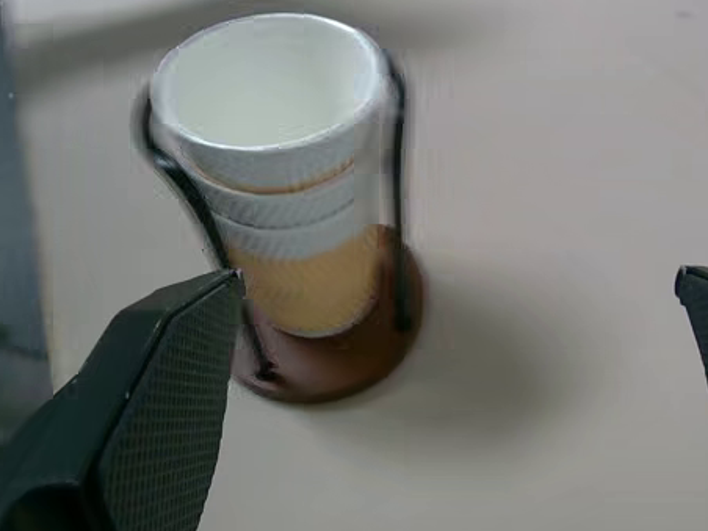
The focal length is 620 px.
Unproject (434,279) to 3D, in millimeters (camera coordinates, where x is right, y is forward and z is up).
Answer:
(39, 298, -7)

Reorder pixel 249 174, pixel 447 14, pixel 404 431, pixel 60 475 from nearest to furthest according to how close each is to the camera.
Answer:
1. pixel 60 475
2. pixel 249 174
3. pixel 404 431
4. pixel 447 14

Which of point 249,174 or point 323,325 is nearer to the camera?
point 249,174

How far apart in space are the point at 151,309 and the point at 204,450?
0.021 meters

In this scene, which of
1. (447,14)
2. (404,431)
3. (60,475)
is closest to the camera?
(60,475)

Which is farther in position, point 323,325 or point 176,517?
point 323,325

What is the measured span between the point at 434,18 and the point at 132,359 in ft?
1.359

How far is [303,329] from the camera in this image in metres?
0.270

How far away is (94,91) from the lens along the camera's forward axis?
409 mm

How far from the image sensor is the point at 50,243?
13.17 inches

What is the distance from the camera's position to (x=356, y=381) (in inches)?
10.46

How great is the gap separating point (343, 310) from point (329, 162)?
0.328 ft

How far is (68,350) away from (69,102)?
188 millimetres

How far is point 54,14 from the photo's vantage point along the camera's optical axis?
0.470m

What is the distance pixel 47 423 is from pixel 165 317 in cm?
1.8

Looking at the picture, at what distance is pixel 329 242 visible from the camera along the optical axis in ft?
0.692

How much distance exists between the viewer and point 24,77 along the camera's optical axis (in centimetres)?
42.3

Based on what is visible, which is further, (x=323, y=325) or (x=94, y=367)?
(x=323, y=325)

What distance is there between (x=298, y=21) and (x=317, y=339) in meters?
0.138

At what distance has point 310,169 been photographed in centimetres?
17.6

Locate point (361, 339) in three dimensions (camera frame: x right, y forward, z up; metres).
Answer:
(0.004, 0.277, -0.032)

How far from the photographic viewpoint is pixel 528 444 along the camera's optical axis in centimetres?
24.6

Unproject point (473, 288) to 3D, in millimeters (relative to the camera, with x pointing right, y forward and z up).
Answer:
(57, 293, -11)
